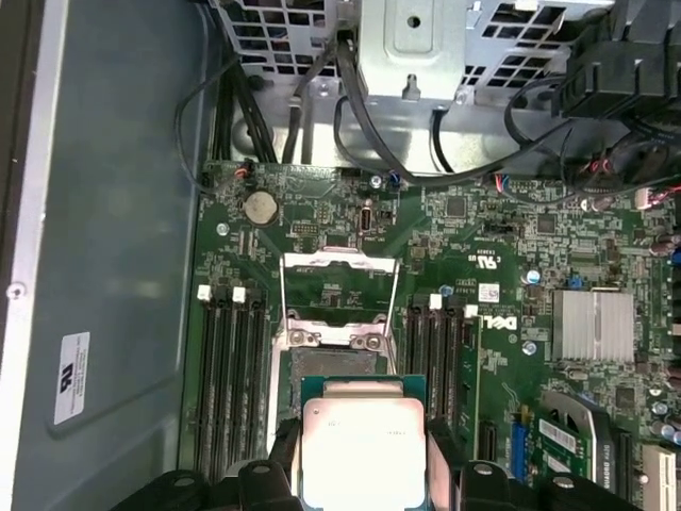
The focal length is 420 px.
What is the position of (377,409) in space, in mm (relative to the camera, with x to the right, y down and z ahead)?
(13, 52, 146)

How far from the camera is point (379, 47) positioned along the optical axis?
190mm

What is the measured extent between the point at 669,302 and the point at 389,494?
0.761 ft

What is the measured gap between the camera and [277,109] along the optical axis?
29.1 cm

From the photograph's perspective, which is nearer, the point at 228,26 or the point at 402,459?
the point at 402,459

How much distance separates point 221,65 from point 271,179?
8.0 cm

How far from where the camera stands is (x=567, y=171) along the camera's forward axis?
10.57 inches

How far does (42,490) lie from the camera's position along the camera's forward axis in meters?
0.135

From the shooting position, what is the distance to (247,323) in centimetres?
25.7

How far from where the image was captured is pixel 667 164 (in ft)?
0.854

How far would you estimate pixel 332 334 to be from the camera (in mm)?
255

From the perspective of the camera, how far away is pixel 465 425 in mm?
239

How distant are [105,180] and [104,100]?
29mm

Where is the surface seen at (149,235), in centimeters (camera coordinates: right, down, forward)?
(-9.1, -1.2, 20.4)

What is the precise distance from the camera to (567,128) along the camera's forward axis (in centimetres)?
25.8

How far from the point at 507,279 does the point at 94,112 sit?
233mm

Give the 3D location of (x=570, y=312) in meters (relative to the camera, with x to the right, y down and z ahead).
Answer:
(0.141, 0.032, 0.254)

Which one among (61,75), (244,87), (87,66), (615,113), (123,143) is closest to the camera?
(61,75)

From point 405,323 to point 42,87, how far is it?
0.685 ft

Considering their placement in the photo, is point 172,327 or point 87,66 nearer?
point 87,66

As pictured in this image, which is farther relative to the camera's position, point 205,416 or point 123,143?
point 205,416

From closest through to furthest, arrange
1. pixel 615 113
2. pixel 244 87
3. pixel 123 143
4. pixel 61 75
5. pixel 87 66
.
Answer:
pixel 61 75 < pixel 87 66 < pixel 123 143 < pixel 615 113 < pixel 244 87
